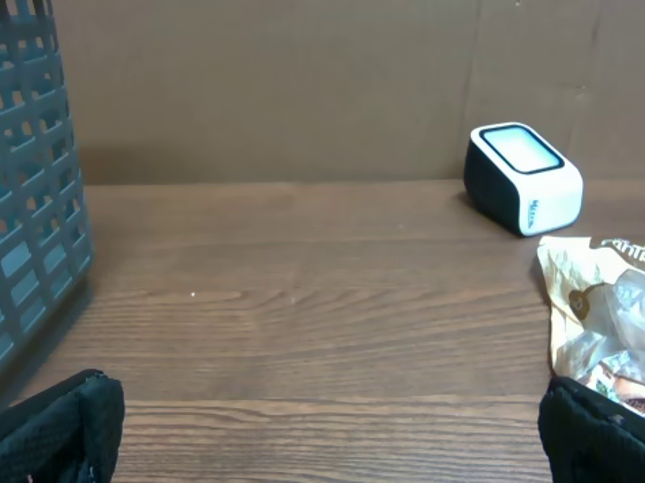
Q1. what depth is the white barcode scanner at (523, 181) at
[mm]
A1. 458 millimeters from the camera.

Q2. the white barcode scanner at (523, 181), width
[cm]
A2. Close to 14.2 centimeters.

